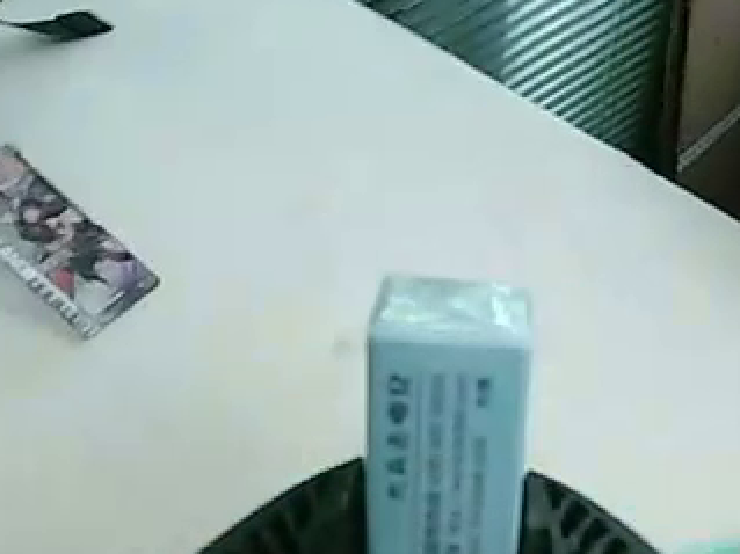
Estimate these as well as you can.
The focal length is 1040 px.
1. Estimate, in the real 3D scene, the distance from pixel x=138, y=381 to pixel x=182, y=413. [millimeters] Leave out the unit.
28
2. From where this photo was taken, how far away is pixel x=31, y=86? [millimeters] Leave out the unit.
635
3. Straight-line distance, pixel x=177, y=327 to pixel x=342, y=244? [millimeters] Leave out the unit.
95
